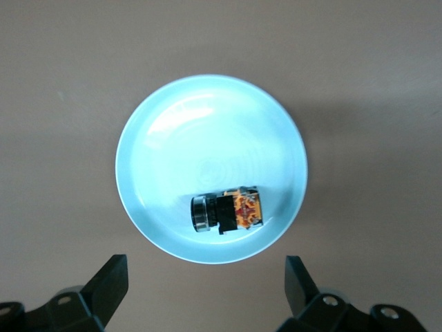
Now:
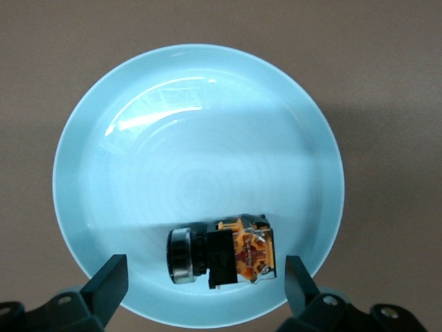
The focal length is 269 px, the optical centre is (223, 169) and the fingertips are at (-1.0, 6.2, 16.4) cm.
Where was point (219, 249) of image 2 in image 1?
[224, 207]
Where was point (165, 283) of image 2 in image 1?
[189, 234]
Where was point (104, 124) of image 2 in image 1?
[146, 129]
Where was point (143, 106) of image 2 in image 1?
[171, 115]
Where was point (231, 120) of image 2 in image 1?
[230, 122]
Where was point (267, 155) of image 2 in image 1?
[255, 145]
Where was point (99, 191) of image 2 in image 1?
[144, 174]
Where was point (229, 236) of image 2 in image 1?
[231, 199]
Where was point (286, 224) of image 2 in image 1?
[271, 192]
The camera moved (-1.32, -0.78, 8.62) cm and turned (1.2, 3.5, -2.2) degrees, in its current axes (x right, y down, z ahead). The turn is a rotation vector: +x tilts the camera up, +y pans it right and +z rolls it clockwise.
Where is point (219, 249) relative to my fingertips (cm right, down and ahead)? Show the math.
In image 1: (224, 207)
Lens distortion: small
Without the rotation = (224, 207) rotated by (-1.2, -3.5, 2.2) degrees = (206, 213)
Shift in y = 213 - 249 = -36 px
Pixels from centre = 213 - 169 = 44 px
Depth = (focal length * move down - pixels from centre * move ahead) / shift = (269 * (-0.78) - 44 * 8.62) / (-36) = (-209.82 - 379.28) / (-36) = -589.1 / (-36) = 16.4 cm
Right of the camera = (x - centre x) * depth / focal length = (219 - 223) * 16.4 / 269 = -0.2 cm
Down from the camera = (y - centre y) * depth / focal length = (249 - 169) * 16.4 / 269 = 4.9 cm
From the fingertips = (right, down, depth) - fingertips = (-0.2, 4.9, 16.4) - (-1.0, 6.2, 16.4) = (0.8, -1.3, 0.0) cm
Is that point where the fingertips would close? maybe
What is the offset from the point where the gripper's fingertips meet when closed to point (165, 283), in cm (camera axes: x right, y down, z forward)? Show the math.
In image 1: (189, 234)
Lens distortion: small
Without the rotation = (189, 234) rotated by (-1.2, -3.5, 2.2) degrees = (169, 239)
Shift in y = 239 - 283 = -44 px
Pixels from centre = 239 - 169 = 70 px
Depth = (focal length * move down - pixels from centre * move ahead) / shift = (269 * (-0.78) - 70 * 8.62) / (-44) = (-209.82 - 603.4) / (-44) = -813.22 / (-44) = 18.5 cm
Right of the camera = (x - centre x) * depth / focal length = (165 - 223) * 18.5 / 269 = -4.0 cm
Down from the camera = (y - centre y) * depth / focal length = (283 - 169) * 18.5 / 269 = 7.8 cm
From the fingertips = (right, down, depth) - fingertips = (-4.0, 7.8, 18.5) - (-1.0, 6.2, 16.4) = (-3.0, 1.6, 2.1) cm
Is that point where the fingertips would close? no
